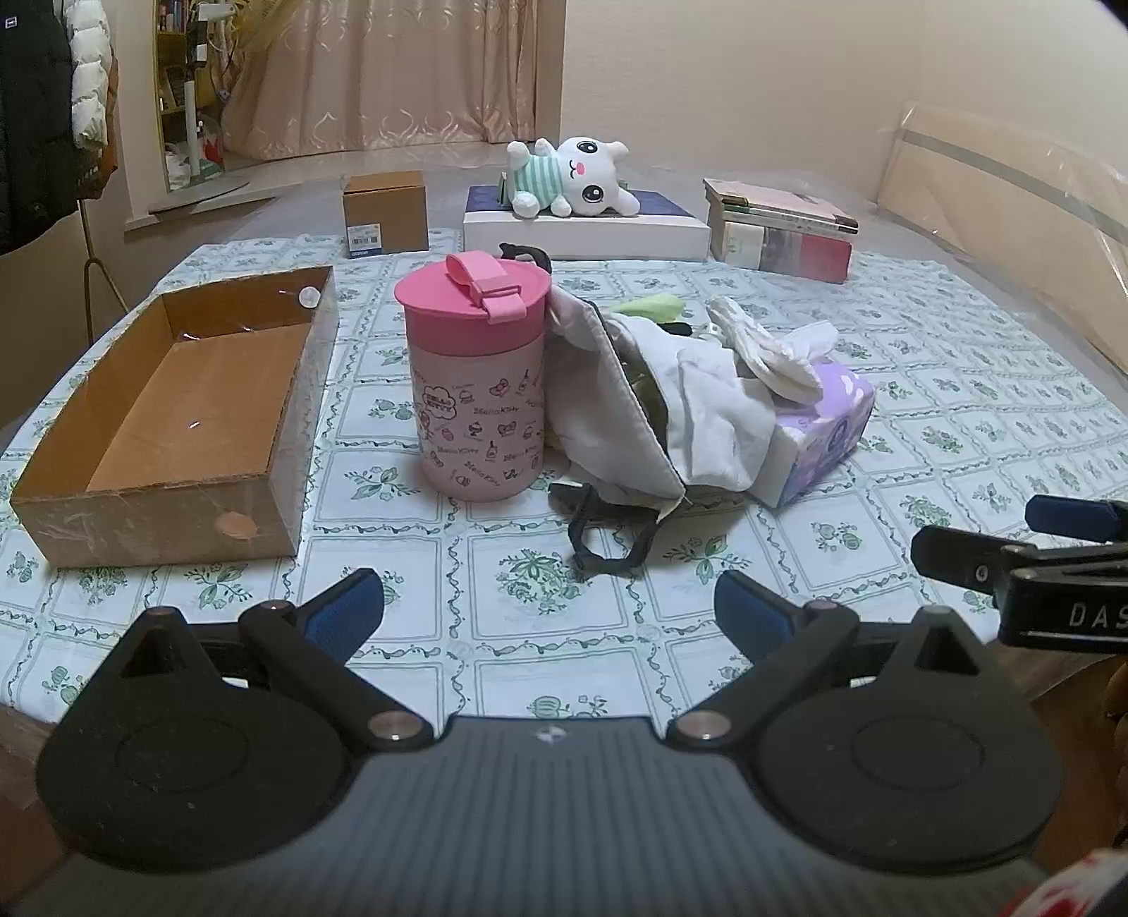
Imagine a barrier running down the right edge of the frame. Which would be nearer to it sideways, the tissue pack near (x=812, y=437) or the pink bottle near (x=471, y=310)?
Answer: The tissue pack
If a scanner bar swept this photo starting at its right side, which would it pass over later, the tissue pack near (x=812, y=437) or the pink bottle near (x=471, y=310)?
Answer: The pink bottle
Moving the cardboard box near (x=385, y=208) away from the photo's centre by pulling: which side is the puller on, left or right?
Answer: Left
